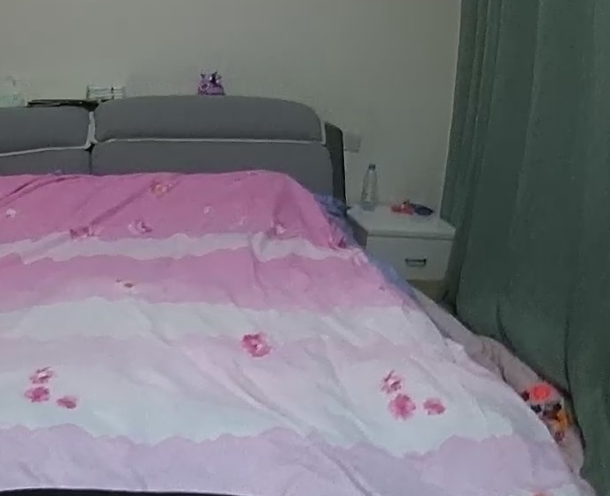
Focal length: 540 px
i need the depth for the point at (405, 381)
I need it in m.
0.859 m or so.
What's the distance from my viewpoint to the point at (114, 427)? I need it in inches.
Roughly 27.0 in from the viewpoint.
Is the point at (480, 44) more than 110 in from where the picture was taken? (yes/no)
No.
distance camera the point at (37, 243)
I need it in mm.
The camera is 1285 mm from the point at (37, 243).
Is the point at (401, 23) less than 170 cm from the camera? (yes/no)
No.
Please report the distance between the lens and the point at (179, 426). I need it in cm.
I'd say 70.6 cm.
